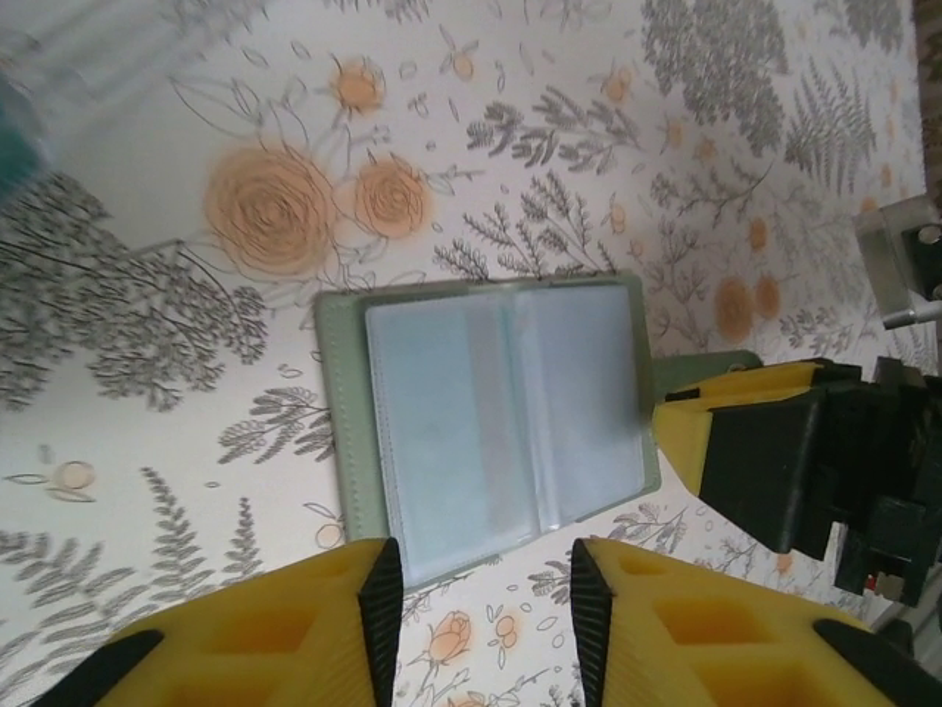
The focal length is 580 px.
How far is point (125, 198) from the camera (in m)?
0.15
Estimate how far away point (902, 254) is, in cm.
18.2
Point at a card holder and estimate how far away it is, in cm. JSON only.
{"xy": [508, 419], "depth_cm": 22.1}
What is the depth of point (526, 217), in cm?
23.8
